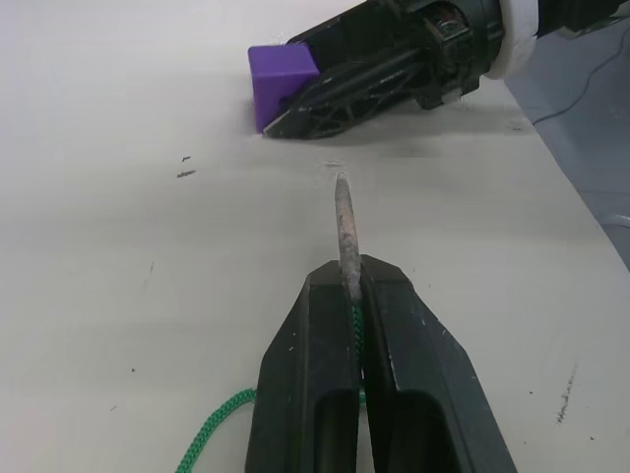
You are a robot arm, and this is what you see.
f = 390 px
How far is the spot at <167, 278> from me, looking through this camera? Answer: It's roughly 12.8 cm from the lens.
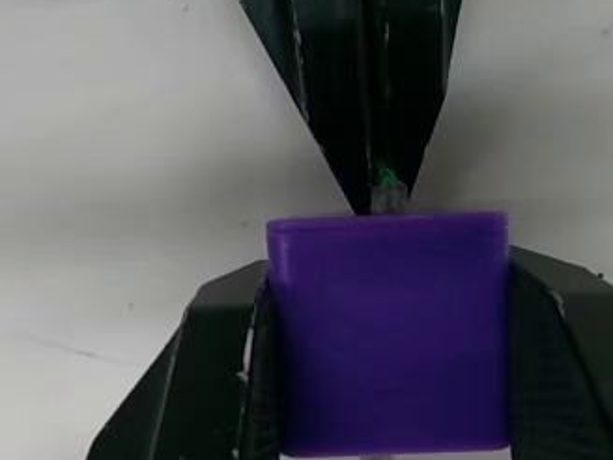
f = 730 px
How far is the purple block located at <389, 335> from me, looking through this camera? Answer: It's roughly 8.4 cm from the lens.
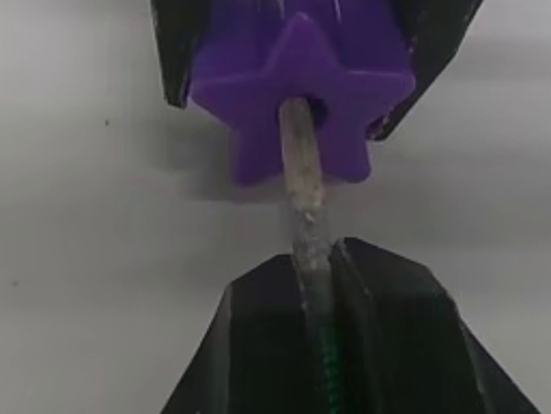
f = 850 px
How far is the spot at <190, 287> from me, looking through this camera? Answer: It's roughly 12.4 cm from the lens.
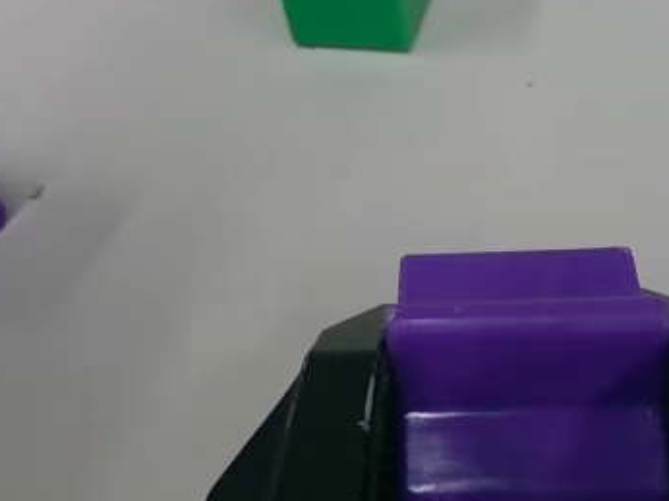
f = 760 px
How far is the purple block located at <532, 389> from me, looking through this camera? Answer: It's roughly 7.9 cm from the lens.
